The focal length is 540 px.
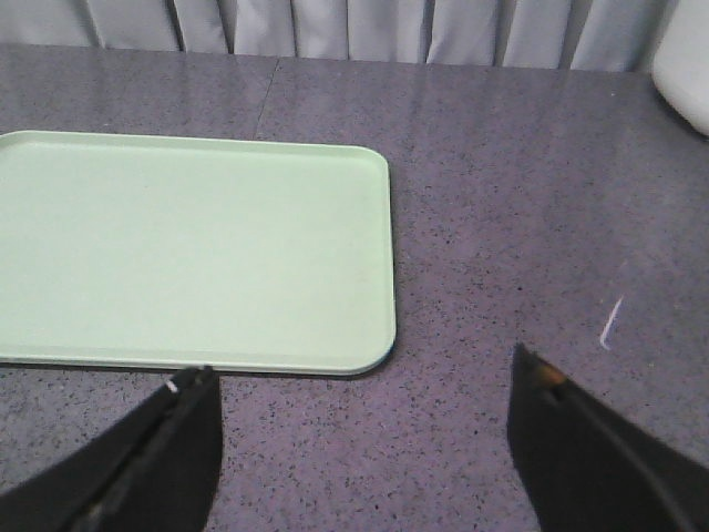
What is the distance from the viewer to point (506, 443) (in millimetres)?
317

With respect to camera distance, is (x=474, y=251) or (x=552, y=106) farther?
(x=552, y=106)

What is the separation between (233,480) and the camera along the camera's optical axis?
0.969 feet

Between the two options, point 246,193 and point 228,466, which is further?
point 246,193

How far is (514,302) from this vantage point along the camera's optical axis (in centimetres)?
40.0

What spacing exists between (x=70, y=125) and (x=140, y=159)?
0.108 meters

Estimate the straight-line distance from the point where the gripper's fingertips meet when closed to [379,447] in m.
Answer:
0.211

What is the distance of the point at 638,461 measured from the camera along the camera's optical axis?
0.074 m

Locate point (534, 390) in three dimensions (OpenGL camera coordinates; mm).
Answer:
(33, -25, -100)

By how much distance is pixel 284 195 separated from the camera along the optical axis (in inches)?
19.01

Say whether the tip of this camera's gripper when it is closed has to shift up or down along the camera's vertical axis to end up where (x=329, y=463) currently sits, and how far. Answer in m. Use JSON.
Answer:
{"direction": "down", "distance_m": 0.085}

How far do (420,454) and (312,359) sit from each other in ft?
0.292

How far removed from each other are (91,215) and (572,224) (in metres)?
0.404

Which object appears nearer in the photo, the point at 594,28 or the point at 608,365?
the point at 608,365

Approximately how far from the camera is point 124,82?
638 millimetres

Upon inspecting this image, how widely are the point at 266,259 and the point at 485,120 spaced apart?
320mm

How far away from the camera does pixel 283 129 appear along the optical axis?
57.3cm

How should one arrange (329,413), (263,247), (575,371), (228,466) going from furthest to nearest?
(263,247)
(575,371)
(329,413)
(228,466)

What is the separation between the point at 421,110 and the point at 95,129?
0.346 meters

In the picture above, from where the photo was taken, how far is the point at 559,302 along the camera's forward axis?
40.2 centimetres

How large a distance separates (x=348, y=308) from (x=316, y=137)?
0.784 feet

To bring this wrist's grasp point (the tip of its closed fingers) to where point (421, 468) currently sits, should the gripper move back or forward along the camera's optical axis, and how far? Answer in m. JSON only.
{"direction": "forward", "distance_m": 0.188}

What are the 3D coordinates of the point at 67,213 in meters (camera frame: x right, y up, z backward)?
(-0.234, 0.033, -0.453)

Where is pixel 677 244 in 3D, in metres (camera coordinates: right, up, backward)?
(0.270, 0.007, -0.455)

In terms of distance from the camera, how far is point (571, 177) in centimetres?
52.5

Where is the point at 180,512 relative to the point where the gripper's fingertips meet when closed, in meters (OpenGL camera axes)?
(-0.032, -0.012, 0.022)

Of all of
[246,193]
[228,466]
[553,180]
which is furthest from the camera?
[553,180]
